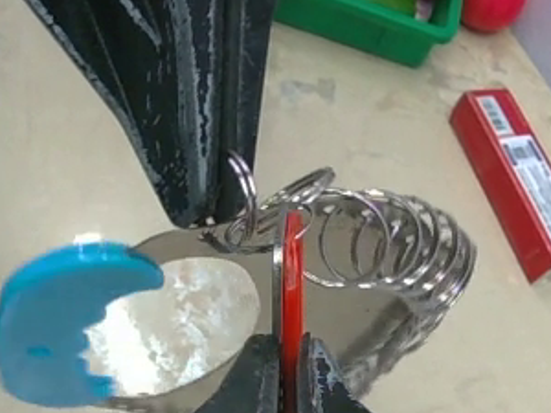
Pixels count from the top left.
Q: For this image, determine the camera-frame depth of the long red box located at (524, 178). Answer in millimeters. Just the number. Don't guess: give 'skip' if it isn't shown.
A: 634
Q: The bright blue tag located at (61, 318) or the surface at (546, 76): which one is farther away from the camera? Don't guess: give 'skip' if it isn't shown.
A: surface at (546, 76)
